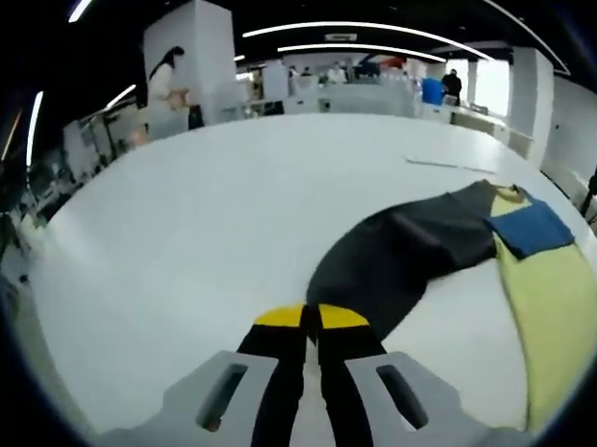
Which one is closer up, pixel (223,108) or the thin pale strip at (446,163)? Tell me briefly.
Should be the thin pale strip at (446,163).
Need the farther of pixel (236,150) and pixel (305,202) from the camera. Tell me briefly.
Pixel (236,150) is the more distant one.
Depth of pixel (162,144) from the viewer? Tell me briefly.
The depth is 35.4 inches.
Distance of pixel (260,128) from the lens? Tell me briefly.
It's about 29.2 inches away.
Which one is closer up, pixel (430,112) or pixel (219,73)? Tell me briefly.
Pretty sure it's pixel (430,112).
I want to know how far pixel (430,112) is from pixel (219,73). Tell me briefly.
I get 103.6 inches.
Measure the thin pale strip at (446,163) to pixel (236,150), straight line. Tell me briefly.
My estimate is 22.3 inches.
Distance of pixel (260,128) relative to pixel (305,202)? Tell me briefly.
roughly 22.5 inches
